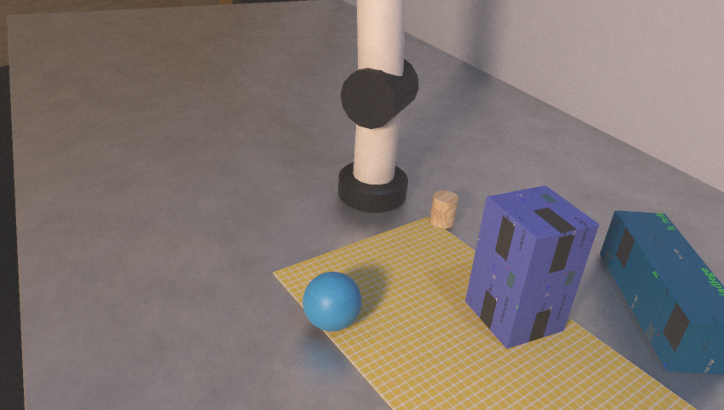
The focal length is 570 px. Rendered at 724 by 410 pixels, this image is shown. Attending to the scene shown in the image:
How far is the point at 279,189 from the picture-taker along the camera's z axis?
0.825m

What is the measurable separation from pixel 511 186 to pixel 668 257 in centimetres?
28.8

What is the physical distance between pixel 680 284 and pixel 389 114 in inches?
14.52

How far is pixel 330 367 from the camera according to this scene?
546 millimetres

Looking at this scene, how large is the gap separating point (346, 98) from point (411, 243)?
201mm

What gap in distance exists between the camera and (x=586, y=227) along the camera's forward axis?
530 millimetres

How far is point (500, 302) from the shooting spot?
57.4 cm

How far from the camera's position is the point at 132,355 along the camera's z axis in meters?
0.543

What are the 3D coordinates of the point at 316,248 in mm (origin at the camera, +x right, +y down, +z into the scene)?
(-56, 54, 707)

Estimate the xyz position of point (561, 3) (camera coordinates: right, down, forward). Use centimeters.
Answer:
(38.7, -39.0, 111.2)

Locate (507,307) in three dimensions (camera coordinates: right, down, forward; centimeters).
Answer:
(14.3, 10.1, 56.5)

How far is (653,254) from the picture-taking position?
62.3 cm

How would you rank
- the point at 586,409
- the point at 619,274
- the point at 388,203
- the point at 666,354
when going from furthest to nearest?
the point at 388,203, the point at 619,274, the point at 666,354, the point at 586,409

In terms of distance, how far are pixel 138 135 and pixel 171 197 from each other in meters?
0.217

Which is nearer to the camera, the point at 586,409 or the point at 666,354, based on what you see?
the point at 586,409

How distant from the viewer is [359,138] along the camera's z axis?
0.760 m

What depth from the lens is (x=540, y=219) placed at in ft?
1.752

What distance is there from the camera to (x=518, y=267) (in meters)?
0.538

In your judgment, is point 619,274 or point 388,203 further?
point 388,203

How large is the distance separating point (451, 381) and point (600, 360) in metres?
0.160

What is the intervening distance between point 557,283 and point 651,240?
0.554ft

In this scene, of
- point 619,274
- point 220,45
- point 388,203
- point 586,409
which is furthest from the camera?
point 220,45
